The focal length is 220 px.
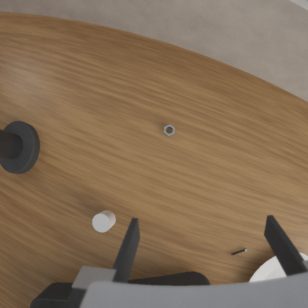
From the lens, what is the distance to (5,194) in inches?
13.67

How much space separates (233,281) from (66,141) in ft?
1.191

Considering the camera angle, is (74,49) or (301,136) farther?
(74,49)

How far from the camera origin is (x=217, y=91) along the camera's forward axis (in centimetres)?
34.9

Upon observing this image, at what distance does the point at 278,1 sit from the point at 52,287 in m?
0.516

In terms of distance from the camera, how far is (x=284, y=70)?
29.3 cm

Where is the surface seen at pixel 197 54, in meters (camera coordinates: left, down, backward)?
(-0.071, -0.175, -0.358)

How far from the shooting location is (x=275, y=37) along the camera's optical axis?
0.773ft

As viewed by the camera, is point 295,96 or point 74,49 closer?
point 295,96

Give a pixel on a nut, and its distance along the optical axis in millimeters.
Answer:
(170, 127), 340 millimeters

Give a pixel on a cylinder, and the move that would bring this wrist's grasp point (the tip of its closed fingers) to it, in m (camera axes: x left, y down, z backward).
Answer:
(103,221), offset (0.097, 0.056, -0.194)

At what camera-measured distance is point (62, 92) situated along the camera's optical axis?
36.1 centimetres

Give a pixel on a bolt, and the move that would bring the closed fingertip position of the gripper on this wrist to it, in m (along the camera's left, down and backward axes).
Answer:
(239,251), offset (-0.109, 0.121, -0.209)

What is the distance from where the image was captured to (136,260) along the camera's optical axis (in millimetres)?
326

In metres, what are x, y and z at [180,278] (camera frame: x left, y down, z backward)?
(-0.034, 0.189, -0.301)

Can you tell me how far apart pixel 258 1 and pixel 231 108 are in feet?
0.603

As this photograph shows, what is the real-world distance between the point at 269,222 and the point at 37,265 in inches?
15.53

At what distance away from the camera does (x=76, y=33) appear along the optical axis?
37.4 cm

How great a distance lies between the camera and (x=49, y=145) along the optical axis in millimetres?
352
